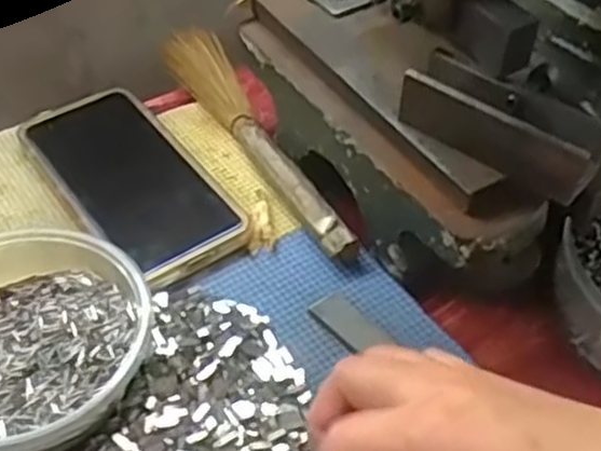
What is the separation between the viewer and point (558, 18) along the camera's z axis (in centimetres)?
43.2

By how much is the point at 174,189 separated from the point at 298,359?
0.421 ft

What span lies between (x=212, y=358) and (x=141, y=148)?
160 millimetres

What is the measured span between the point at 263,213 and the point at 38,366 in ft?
0.498

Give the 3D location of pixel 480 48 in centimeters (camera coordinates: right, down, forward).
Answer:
(8.3, -8.2, 36.5)

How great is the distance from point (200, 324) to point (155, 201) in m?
0.089

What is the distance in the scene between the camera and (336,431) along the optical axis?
289 millimetres

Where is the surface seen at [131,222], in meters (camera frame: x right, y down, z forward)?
(-0.093, -0.001, 0.424)

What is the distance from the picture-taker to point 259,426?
34.4 centimetres

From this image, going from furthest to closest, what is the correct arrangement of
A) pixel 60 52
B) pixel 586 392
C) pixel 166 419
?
1. pixel 60 52
2. pixel 586 392
3. pixel 166 419

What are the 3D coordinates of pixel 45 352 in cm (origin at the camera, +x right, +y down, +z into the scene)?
(-11.4, 5.7, 34.7)

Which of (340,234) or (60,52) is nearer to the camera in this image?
(340,234)

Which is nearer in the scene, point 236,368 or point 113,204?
point 236,368

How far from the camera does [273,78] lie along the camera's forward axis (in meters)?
0.447

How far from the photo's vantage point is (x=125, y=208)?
430mm

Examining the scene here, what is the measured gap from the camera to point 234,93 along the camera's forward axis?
0.507 m

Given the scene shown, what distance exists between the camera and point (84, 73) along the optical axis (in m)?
0.655

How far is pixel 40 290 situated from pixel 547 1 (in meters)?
0.310

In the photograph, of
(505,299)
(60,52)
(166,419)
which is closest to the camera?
(166,419)

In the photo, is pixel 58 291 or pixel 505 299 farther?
pixel 505 299

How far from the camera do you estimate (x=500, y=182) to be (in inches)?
14.14

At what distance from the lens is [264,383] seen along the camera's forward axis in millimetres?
359

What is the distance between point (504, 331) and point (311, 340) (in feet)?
0.327
